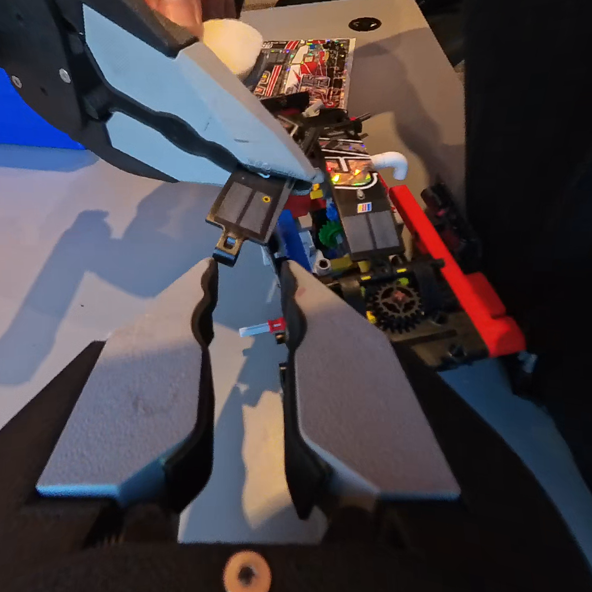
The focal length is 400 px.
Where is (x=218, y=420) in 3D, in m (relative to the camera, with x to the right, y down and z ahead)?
(-0.040, 0.063, 0.196)

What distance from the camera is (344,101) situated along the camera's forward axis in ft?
1.186

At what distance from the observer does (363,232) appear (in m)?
0.176

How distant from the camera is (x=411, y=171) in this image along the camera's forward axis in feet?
0.999

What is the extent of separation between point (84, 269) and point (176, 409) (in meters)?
0.220

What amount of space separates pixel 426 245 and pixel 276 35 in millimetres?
383

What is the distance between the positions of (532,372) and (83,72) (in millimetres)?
229

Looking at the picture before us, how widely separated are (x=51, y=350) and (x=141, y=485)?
7.74 inches

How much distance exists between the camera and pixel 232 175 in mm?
154

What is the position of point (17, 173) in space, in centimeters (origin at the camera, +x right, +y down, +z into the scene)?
(-24.1, -10.5, 31.7)

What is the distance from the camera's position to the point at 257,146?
0.492 feet

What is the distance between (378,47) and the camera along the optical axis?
16.49 inches

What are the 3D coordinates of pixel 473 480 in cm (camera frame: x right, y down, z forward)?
(2.8, 3.0, 6.8)

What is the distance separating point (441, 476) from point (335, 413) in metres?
0.020

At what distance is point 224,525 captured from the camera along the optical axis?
0.169 metres

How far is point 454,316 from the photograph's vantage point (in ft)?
0.569

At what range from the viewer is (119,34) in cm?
13.8
